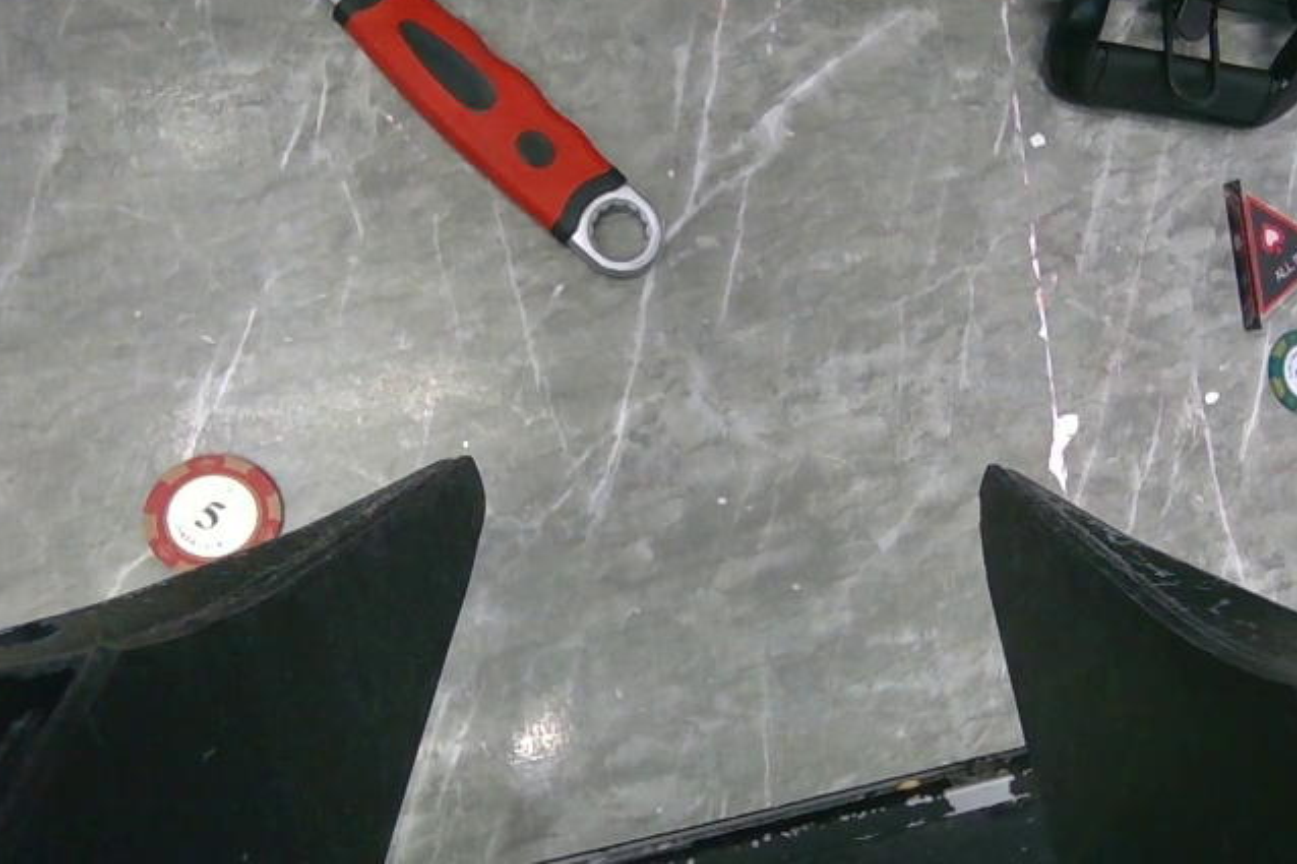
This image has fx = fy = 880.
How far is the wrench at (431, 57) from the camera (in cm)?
30.6
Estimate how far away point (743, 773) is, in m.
0.33
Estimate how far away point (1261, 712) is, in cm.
6.6
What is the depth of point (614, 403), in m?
0.32
